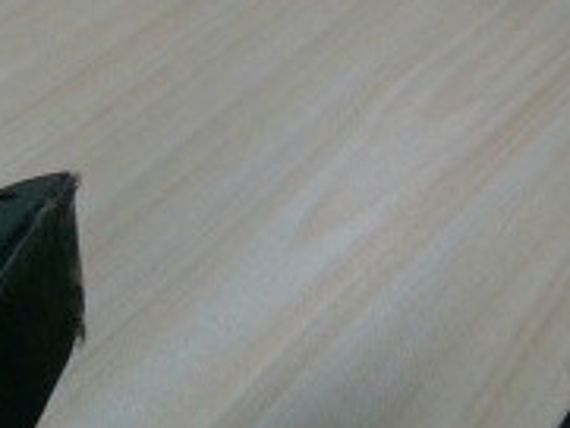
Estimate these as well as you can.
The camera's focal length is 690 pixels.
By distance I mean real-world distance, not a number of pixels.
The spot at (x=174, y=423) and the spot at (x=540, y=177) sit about 10.5 cm from each other.
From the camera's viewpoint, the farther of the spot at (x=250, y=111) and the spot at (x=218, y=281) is the spot at (x=250, y=111).
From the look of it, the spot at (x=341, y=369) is 14.6 cm from the camera.
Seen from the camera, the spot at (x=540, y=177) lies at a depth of 17.2 cm.
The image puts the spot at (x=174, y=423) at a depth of 14.1 cm.
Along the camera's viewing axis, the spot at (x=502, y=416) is 14.1 cm out.
